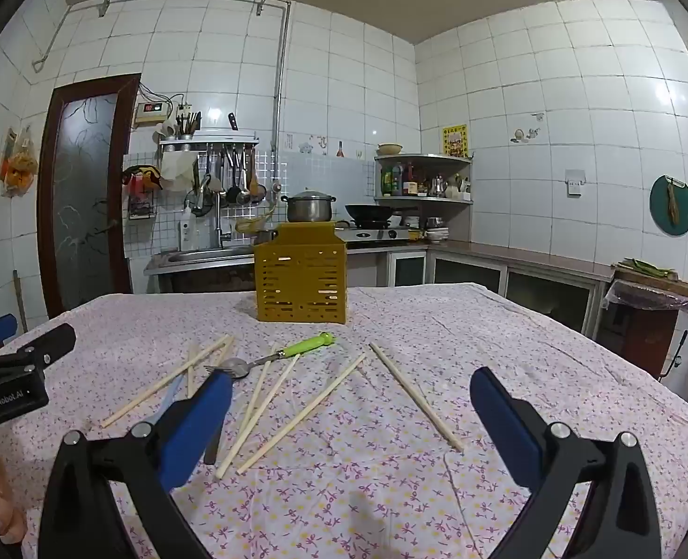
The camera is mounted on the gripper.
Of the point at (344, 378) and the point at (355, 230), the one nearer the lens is the point at (344, 378).
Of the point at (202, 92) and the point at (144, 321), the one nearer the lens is the point at (144, 321).
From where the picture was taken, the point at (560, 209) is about 141 cm away.
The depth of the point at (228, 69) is 137 cm.
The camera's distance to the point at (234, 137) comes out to 143 cm.
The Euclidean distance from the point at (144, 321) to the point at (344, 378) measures 39 cm.
